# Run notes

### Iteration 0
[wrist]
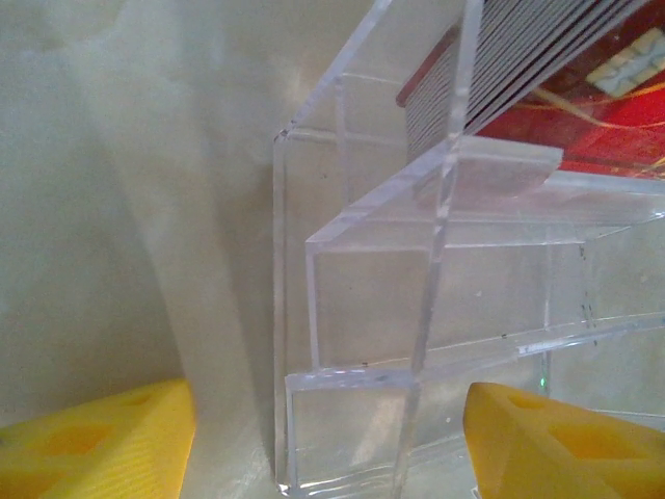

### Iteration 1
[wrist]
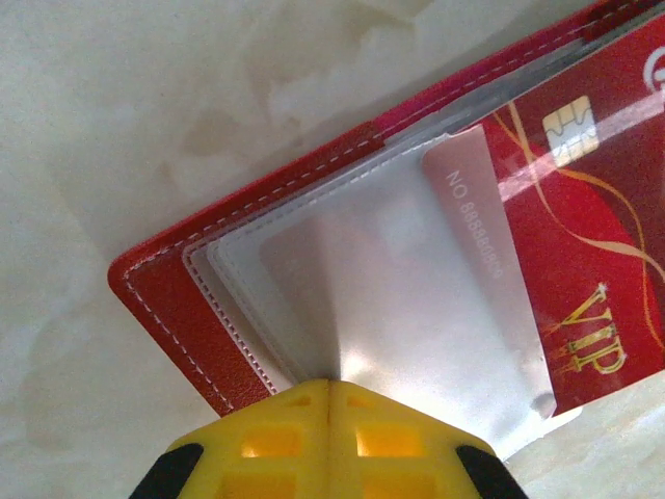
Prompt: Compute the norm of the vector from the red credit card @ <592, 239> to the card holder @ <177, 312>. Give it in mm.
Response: About 88 millimetres

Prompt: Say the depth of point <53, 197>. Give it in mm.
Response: About 72 millimetres

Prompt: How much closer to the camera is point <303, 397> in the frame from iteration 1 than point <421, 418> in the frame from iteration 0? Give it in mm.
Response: 48 millimetres

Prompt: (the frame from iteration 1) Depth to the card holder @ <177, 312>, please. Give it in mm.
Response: About 85 millimetres

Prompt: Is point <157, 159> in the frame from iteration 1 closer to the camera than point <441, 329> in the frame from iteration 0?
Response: Yes

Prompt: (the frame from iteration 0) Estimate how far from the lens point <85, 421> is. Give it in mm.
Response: About 71 millimetres

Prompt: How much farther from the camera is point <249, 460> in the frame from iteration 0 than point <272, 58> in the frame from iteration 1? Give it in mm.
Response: 33 millimetres

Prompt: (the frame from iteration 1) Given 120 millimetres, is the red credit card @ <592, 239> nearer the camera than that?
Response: Yes

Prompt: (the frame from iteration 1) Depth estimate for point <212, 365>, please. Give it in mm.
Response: About 91 millimetres

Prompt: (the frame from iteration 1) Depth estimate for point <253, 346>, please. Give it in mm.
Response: About 89 millimetres

